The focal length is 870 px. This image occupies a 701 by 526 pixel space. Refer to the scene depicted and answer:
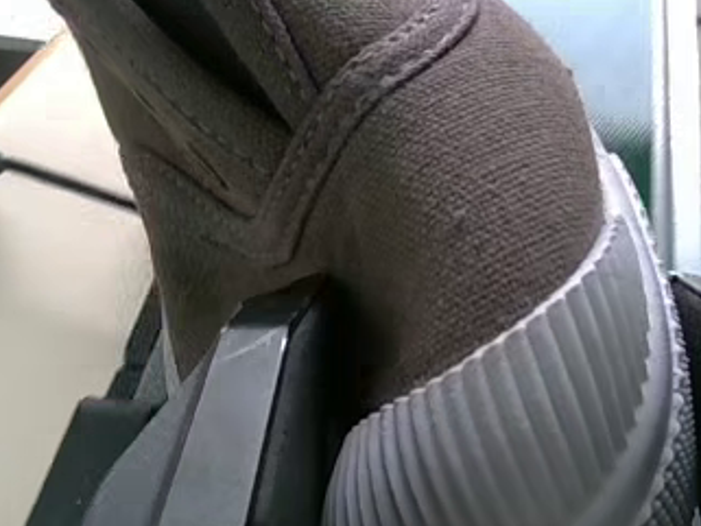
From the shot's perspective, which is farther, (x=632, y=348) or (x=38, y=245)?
(x=38, y=245)

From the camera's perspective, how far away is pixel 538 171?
3.24 inches

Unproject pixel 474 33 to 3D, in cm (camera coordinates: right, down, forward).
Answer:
(1.3, -2.4, 9.1)

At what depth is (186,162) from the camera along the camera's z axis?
0.10 metres

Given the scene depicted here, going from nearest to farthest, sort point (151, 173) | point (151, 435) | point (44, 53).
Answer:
point (151, 435), point (151, 173), point (44, 53)

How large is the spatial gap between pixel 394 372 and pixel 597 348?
0.065ft

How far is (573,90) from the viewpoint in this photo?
9.3 cm

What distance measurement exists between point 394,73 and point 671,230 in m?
0.07

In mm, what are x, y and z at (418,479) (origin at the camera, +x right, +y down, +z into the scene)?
(6, 19, 73)

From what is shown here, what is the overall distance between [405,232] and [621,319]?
0.071ft

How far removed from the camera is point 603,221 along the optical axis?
8.2 cm

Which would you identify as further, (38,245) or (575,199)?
(38,245)

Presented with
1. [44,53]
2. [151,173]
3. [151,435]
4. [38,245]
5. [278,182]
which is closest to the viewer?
[151,435]

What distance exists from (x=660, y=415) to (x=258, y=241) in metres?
0.05

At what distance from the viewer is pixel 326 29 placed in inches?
3.55

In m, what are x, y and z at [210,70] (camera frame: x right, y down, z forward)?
(-0.016, -0.022, 0.101)

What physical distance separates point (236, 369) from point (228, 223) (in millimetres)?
32

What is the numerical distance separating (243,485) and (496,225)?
3.3 centimetres

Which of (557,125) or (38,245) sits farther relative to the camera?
(38,245)

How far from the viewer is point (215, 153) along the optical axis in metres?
0.10

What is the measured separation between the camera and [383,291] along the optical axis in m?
0.09

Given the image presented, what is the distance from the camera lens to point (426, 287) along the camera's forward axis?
0.08m

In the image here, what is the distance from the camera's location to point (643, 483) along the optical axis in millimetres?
72
